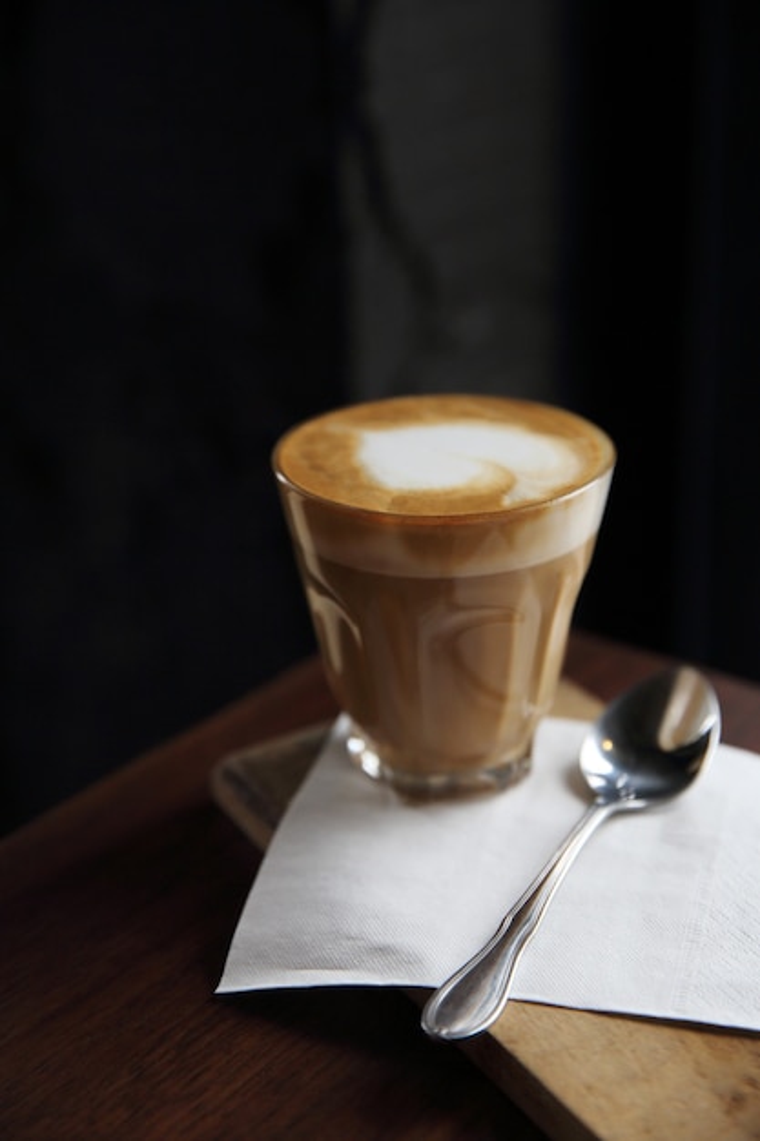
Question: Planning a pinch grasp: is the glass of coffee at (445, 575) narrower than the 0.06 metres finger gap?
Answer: No

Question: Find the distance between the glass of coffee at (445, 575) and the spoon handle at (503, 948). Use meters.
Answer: ~0.086 metres

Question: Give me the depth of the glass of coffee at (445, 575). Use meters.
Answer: ~0.428 metres

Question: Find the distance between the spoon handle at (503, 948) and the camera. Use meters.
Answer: ~0.400 metres

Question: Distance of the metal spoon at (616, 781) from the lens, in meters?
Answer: ~0.454 metres

